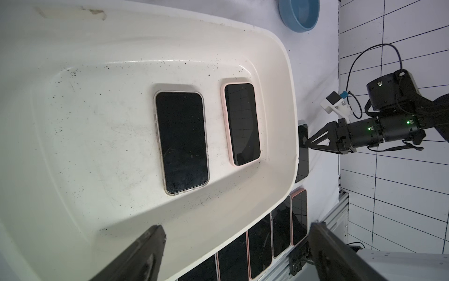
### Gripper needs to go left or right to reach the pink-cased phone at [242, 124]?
right

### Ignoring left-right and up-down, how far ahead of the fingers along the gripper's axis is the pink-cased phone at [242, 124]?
9.0 inches

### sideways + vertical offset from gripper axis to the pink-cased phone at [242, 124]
right by 1.0 inches, down by 1.0 inches

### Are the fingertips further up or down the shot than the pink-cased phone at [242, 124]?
down

